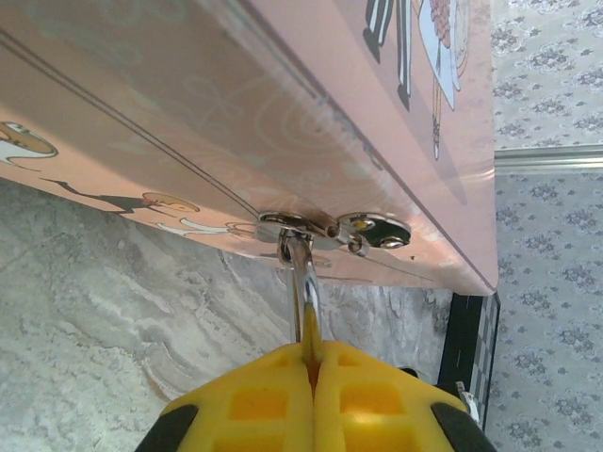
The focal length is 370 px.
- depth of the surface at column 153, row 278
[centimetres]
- 14.0 cm.
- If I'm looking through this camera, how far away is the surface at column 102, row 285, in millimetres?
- 124 mm.
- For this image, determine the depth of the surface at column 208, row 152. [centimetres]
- 6.5 cm.
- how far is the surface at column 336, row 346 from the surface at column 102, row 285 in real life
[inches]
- 3.3 in.
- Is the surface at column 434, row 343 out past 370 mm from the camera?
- Yes.
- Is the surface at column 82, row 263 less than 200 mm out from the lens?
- Yes.
